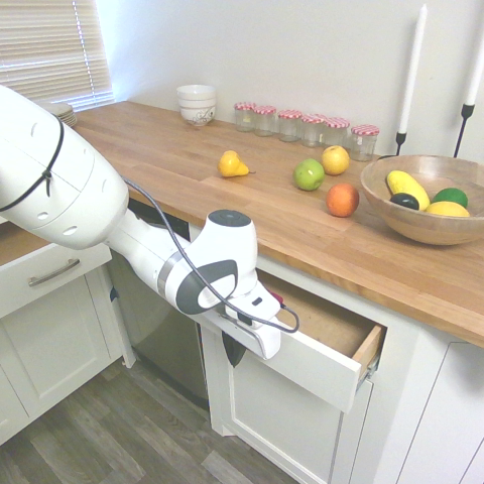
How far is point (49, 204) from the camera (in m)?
0.344
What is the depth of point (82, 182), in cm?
35.5
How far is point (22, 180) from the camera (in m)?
0.321
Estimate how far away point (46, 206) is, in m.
0.344
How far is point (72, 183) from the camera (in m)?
0.348
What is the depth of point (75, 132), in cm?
36.1
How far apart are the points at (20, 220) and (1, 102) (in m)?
0.103
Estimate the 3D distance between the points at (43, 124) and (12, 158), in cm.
4.1
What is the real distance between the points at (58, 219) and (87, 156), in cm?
6.3
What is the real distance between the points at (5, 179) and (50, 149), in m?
0.043
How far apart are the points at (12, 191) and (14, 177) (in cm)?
1.2
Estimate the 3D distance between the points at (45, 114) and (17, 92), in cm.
2.6
